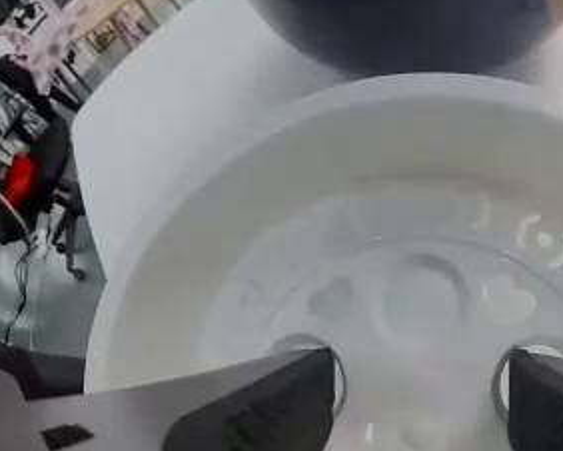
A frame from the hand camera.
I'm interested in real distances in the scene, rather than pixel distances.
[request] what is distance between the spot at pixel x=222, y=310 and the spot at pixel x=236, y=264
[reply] 18 mm
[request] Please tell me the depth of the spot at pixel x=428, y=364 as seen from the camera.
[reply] 86 mm
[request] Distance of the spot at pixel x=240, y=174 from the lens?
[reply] 110 mm
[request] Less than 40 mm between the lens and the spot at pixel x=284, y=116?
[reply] no
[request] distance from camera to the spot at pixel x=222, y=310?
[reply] 121 mm
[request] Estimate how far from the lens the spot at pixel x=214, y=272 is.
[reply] 121 mm
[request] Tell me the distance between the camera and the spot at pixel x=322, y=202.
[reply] 109 mm
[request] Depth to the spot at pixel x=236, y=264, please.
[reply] 120 mm
